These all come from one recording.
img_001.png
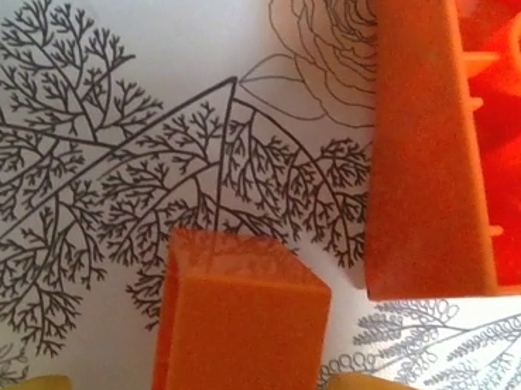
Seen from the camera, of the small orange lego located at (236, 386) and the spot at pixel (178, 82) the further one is the spot at pixel (178, 82).
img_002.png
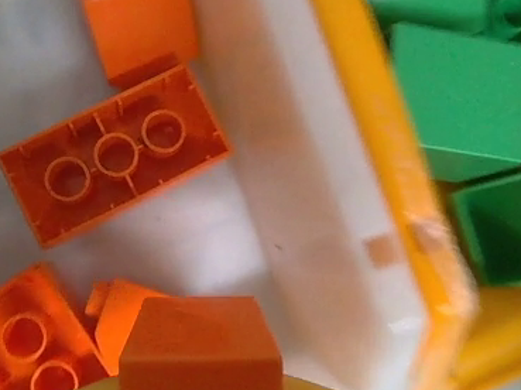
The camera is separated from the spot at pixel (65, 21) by 18 centimeters.
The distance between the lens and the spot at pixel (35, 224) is 15 centimeters.
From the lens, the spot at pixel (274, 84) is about 13 centimeters away.
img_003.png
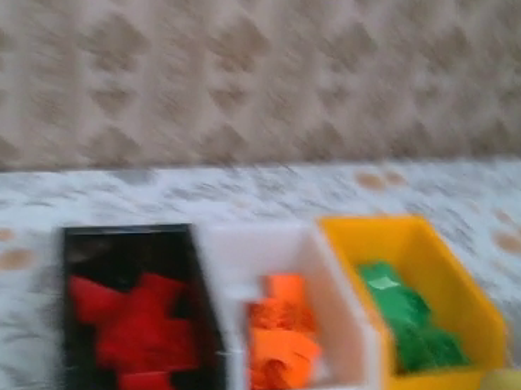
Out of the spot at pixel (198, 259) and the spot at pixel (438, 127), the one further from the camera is the spot at pixel (438, 127).
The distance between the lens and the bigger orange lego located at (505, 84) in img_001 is 8 centimeters.
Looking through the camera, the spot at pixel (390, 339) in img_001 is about 11 centimeters away.
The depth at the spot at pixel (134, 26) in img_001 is 9 centimeters.
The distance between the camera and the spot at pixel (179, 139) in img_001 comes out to 9 centimeters.
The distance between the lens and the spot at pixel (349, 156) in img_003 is 79 centimeters.
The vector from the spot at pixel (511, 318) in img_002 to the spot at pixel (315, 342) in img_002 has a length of 5 centimeters.
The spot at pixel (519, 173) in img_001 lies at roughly 8 centimeters from the camera.
